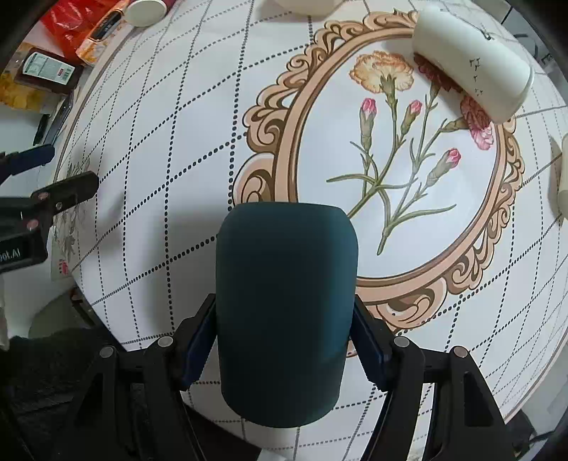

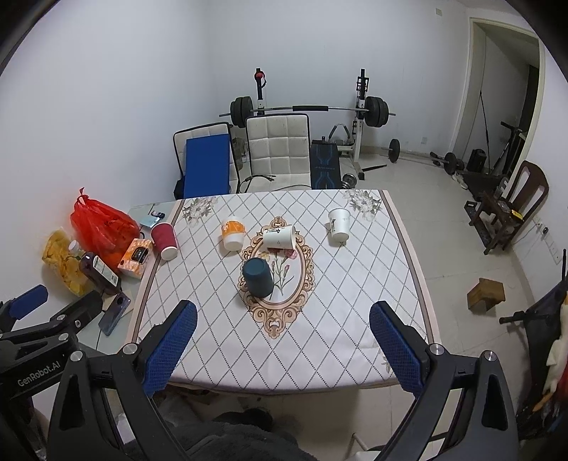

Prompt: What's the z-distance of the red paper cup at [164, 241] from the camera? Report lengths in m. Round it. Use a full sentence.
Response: The range from the camera to the red paper cup at [164, 241] is 0.65 meters.

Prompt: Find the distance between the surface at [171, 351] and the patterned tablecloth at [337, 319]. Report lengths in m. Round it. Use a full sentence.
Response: The 3D distance between the surface at [171, 351] and the patterned tablecloth at [337, 319] comes to 0.50 meters.

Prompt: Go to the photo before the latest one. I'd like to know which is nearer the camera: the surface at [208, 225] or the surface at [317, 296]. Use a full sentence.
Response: From the camera's viewpoint, the closer of the surface at [208, 225] and the surface at [317, 296] is the surface at [317, 296].

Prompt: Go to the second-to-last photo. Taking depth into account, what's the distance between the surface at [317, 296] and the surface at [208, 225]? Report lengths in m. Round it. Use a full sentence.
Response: The actual distance between the surface at [317, 296] and the surface at [208, 225] is close to 0.10 meters.

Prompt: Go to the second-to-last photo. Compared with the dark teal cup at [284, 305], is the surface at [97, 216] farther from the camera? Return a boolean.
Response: True

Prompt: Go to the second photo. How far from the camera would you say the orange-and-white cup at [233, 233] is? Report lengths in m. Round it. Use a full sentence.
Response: The distance from the camera to the orange-and-white cup at [233, 233] is 0.65 meters.

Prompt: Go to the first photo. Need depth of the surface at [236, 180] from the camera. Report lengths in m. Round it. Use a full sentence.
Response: From where the picture was taken, the surface at [236, 180] is about 0.14 meters away.

